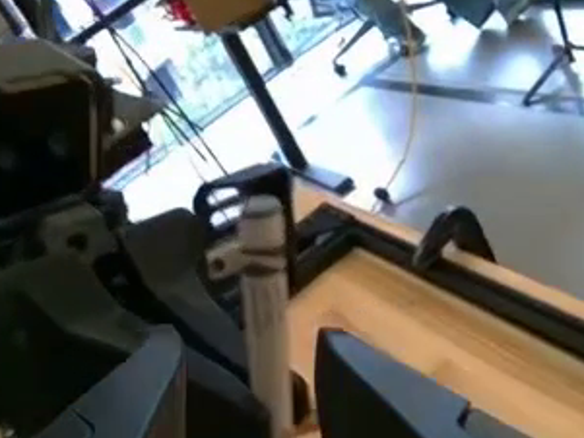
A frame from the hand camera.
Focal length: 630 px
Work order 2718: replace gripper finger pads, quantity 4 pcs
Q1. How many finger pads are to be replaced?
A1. 4 pcs

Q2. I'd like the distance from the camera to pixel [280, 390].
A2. 0.4 ft.

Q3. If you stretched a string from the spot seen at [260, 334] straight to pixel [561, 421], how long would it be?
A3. 1.2 ft.

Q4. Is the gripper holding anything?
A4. A pale upright rod is between the gripper's fingers, but it isn't clear whether they are gripping it.

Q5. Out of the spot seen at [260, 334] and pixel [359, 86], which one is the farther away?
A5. Pixel [359, 86].

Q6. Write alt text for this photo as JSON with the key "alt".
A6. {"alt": "Blurry close-up of robot gripper fingers near a pale upright rod, with a wooden surface and a bright room behind"}

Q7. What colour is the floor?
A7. Light grey

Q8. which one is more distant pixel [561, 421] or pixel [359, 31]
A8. Pixel [359, 31].

